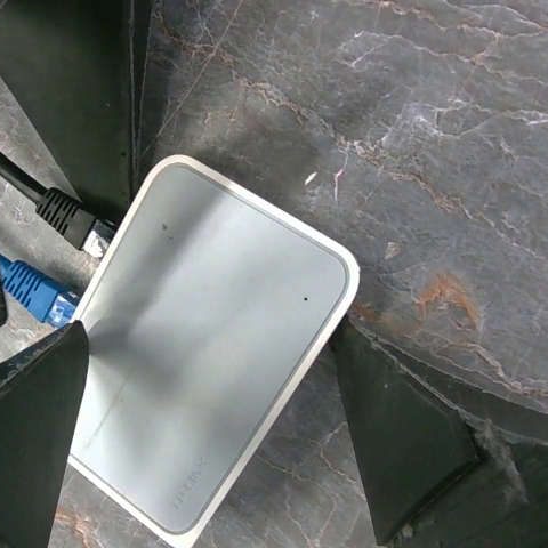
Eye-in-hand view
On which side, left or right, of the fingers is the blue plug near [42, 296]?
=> My answer: left.
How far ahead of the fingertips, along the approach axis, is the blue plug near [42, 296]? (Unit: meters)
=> Roughly 0.021 meters ahead of the tips.
